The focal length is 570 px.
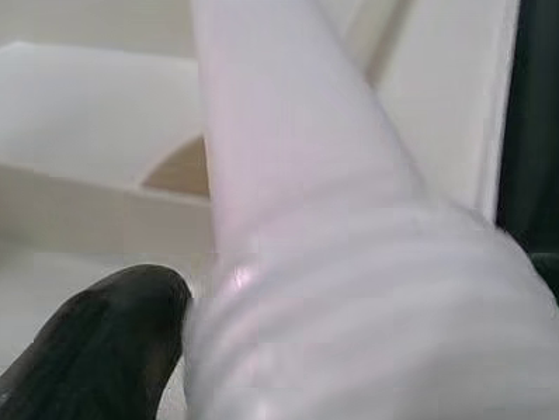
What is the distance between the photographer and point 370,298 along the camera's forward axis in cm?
6.1

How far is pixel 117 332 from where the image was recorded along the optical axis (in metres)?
0.07

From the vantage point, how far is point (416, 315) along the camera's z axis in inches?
2.33

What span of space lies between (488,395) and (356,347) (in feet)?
0.04

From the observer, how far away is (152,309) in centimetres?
7.6

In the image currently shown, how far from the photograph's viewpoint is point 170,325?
0.261 ft

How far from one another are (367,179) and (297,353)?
33 millimetres

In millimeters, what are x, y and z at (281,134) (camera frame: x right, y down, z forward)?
(0, -13, 99)

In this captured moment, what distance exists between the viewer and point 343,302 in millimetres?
62

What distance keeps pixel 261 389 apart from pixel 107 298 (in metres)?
0.03

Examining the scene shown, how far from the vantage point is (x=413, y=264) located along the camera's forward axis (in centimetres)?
6.3

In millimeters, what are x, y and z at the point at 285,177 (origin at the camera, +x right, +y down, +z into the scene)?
(1, -5, 90)

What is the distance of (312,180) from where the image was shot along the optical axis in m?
0.09

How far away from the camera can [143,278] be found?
8.5 cm

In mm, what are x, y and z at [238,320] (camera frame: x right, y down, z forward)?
(-5, 13, 68)
